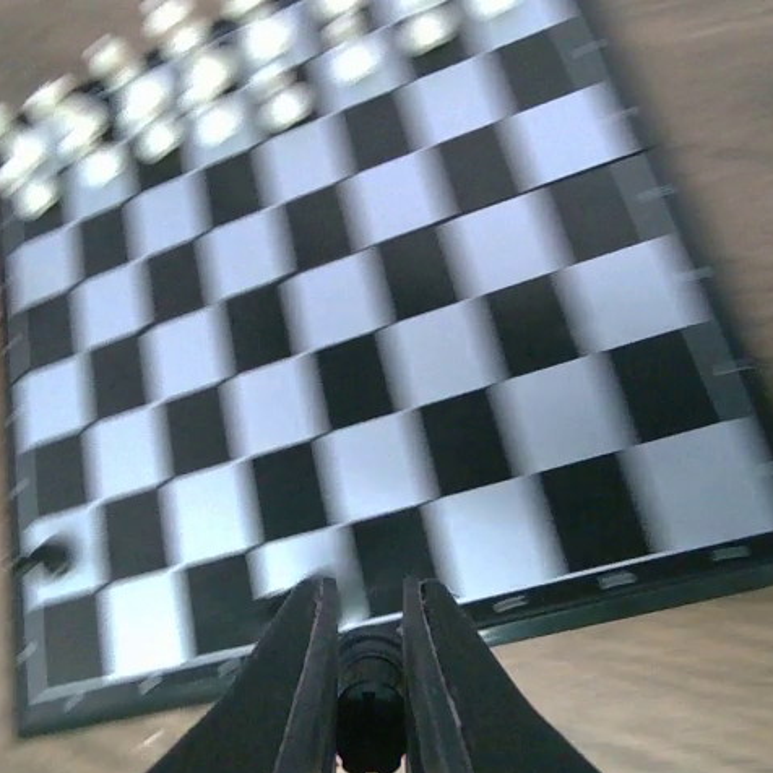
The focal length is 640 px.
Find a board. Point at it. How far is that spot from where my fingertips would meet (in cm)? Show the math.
Where the fingertips would meet: at (369, 618), depth ~ 9.5 cm
Board: at (382, 341), depth ~ 22.4 cm
Forward = object depth - fingertip depth = 22.4 - 9.5 = 12.9 cm
Right of the fingertips ~ 0.7 cm
Down from the fingertips ~ -5.1 cm
Total distance = sqrt(forward**2 + right**2 + down**2) = sqrt(12.9**2 + 0.7**2 + (-5.1)**2) = 13.9 cm
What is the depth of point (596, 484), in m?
0.192
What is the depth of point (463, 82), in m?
0.242
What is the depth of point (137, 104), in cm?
28.0
